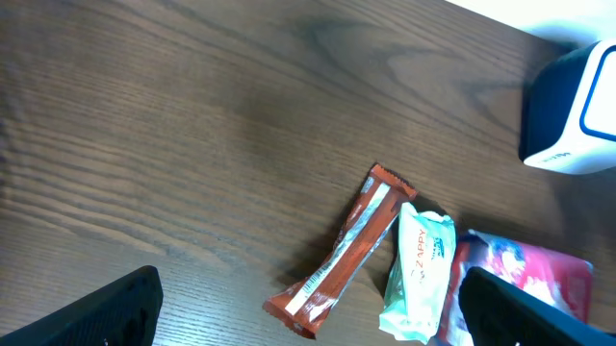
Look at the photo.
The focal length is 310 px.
need to line up on the packet @ (x=300, y=307), how much each way
Answer in cm.
The horizontal and vertical correction to target the packet @ (x=300, y=307) is 0.7 centimeters left and 13.7 centimeters down.

Determine if the end effector, advanced 23 centimeters along its pointing direction, would still be short of the packet @ (x=300, y=307). Yes or no?
No

